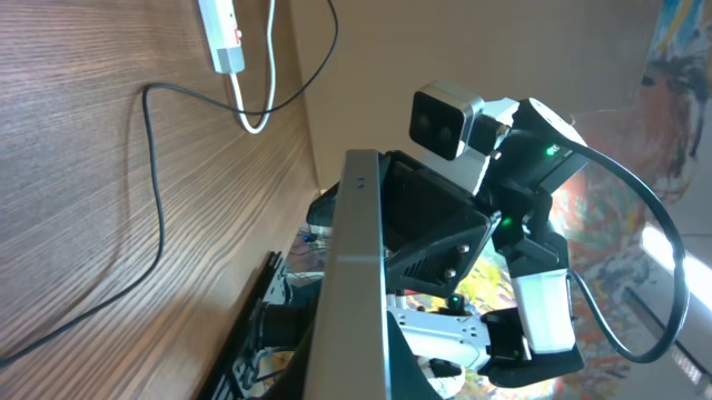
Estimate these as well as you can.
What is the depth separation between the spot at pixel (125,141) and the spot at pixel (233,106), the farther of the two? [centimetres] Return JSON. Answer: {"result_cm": 20.7}
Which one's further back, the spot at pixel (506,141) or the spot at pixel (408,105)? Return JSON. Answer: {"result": "spot at pixel (408,105)"}
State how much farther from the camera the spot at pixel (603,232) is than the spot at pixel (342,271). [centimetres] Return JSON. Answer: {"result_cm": 251.2}
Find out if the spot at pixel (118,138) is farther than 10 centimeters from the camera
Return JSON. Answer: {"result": true}
